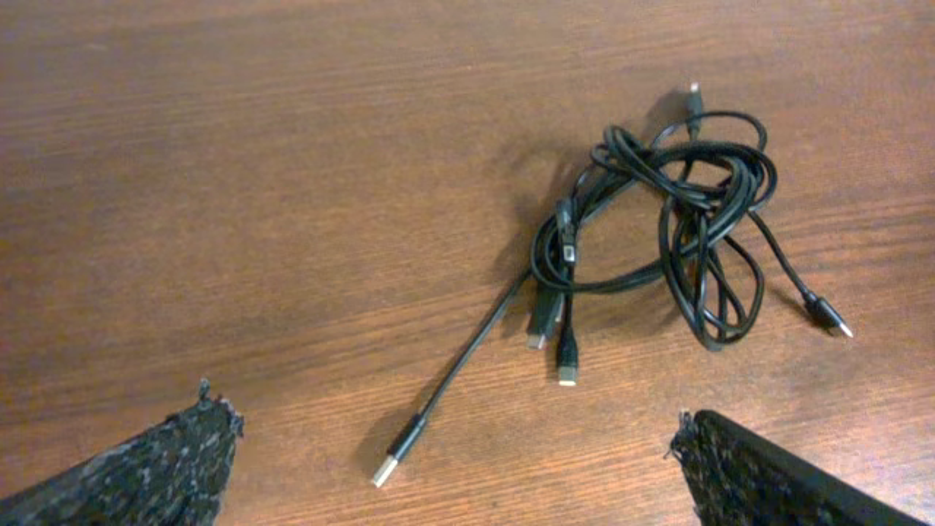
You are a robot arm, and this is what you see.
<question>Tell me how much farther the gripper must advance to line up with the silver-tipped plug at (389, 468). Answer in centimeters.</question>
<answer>approx. 7.6 cm</answer>
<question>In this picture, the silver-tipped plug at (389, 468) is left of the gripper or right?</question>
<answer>left</answer>
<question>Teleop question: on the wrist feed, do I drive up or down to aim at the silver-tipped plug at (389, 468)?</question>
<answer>down</answer>
